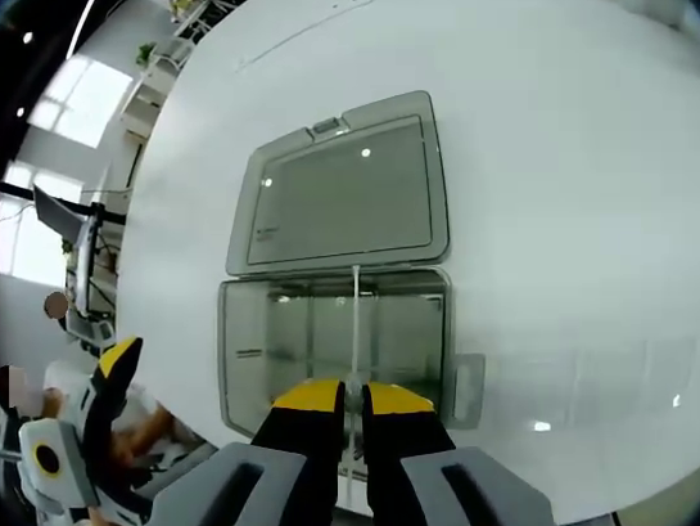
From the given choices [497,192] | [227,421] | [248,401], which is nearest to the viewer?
[497,192]

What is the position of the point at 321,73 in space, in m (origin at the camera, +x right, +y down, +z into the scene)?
(-0.032, -0.207, 0.246)

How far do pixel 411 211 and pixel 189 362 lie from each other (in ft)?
1.028

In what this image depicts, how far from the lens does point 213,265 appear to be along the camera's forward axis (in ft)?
0.902

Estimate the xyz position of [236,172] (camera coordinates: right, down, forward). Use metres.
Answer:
(-0.131, -0.103, 0.283)

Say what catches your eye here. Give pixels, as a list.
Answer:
- clear divider (355, 324)

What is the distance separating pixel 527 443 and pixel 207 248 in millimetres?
349

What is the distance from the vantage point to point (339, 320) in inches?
7.33

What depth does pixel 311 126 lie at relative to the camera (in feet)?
0.630

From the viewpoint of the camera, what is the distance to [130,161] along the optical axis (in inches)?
122.10

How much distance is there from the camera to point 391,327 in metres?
0.168

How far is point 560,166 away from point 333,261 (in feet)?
0.522

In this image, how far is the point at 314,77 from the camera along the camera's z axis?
0.822 ft

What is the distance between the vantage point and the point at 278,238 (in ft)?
0.627

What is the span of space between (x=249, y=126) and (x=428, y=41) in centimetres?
22.7

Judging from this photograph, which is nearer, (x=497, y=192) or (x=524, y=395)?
(x=524, y=395)

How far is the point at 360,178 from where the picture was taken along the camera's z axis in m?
0.169

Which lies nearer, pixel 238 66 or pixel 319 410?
pixel 319 410
